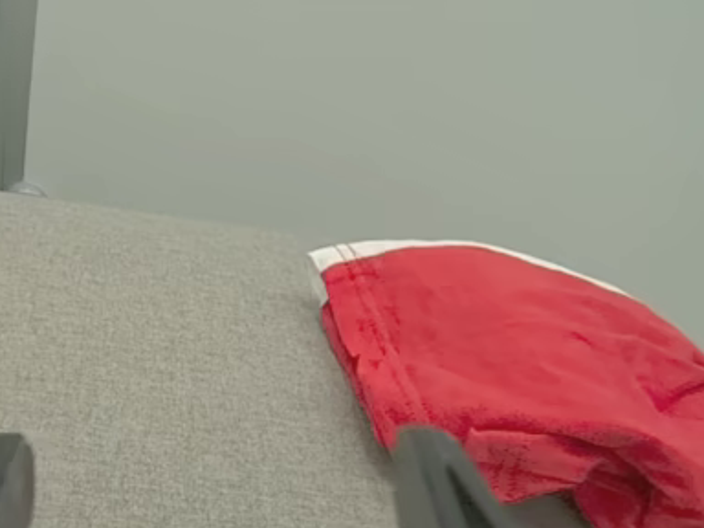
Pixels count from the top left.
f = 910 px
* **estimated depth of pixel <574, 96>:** 33.4 inches
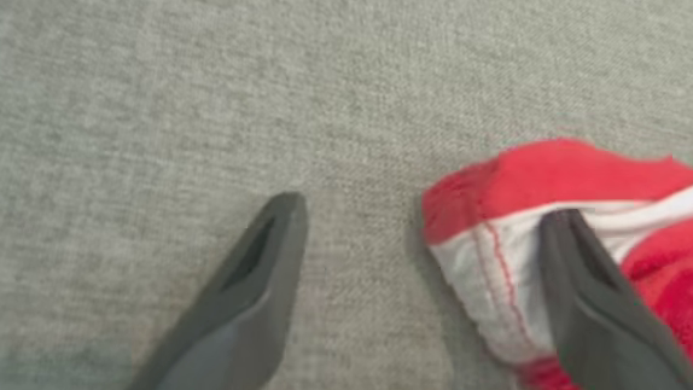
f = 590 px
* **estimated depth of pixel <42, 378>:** 3.2 inches
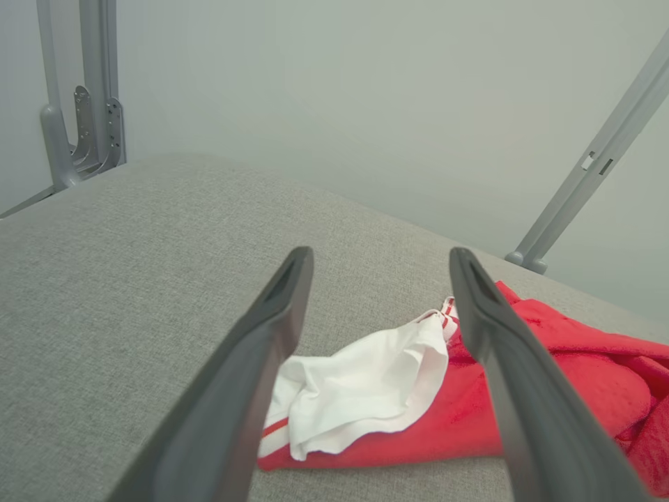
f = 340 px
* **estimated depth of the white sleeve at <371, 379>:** 8.3 inches
